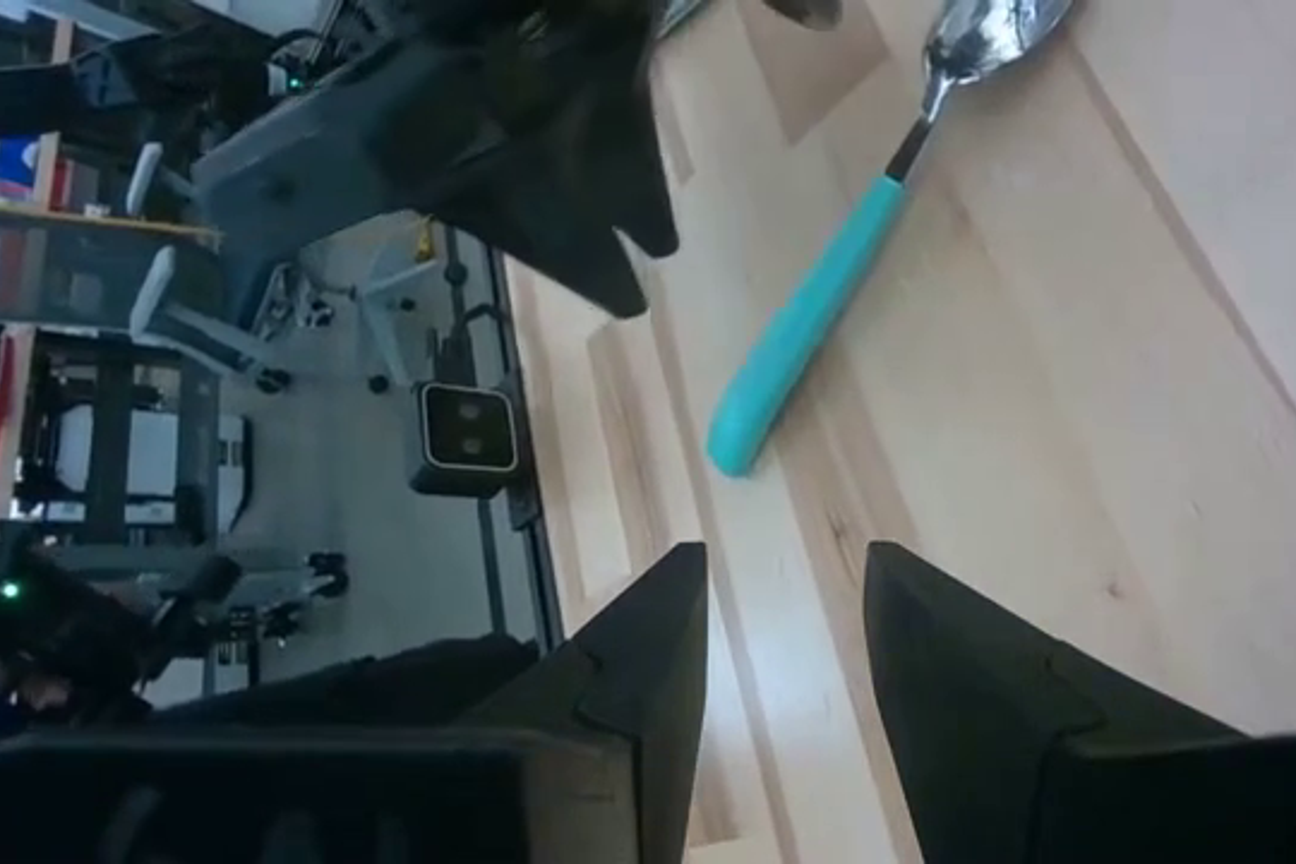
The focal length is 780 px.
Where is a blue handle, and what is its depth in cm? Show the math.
Pixel: (790, 339)
Edges: (717, 463), (887, 179)
Size in pixels = √((887 − 717)² + (463 − 179)²) = 331 px
Actual size ≈ 10.4 cm
Distance = focal length × actual size / size in pixels = 780 × 10.4 / 331 = 24.5 cm
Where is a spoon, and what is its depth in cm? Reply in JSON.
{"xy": [961, 58], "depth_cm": 21.8}
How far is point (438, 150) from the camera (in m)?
0.156
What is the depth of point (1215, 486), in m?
0.167
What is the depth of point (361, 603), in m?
2.617
